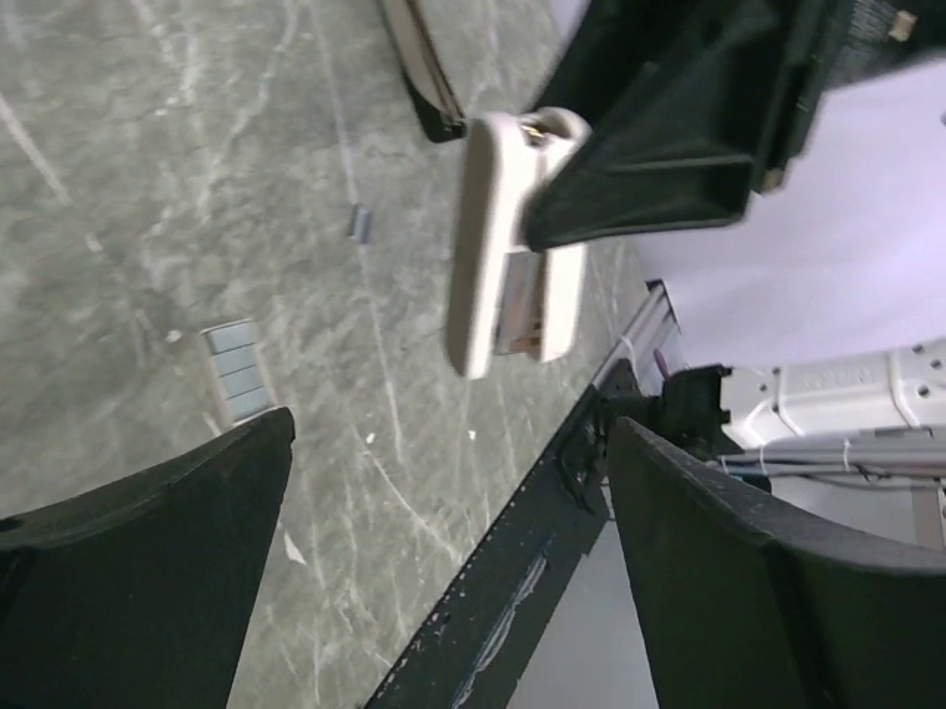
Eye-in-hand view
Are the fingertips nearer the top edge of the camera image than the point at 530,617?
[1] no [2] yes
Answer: [2] yes
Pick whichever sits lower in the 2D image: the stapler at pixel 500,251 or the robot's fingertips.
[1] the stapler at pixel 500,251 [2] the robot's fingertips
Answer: [2] the robot's fingertips
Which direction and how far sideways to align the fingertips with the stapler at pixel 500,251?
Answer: right 0.6 inches
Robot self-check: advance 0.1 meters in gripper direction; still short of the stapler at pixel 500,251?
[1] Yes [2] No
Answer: [2] No
